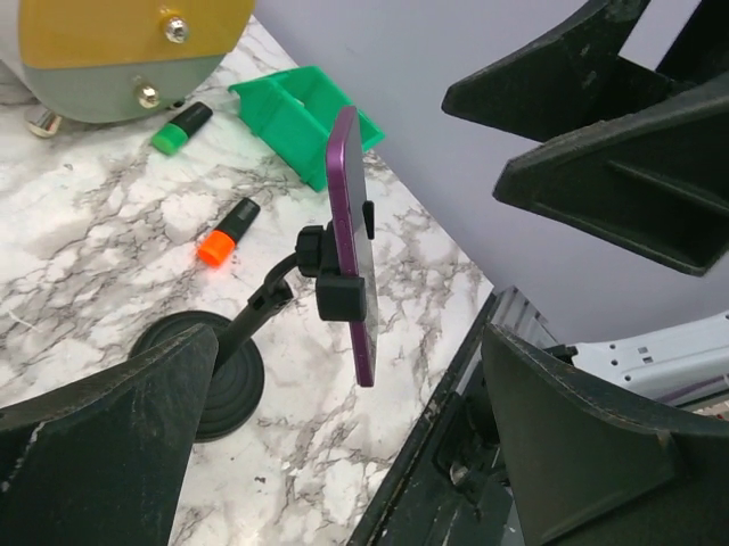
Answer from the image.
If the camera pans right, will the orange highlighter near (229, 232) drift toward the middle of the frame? no
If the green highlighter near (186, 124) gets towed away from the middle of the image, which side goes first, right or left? left
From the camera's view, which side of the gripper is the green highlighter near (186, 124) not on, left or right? right
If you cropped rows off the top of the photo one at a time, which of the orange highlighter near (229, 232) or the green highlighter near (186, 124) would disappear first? the green highlighter
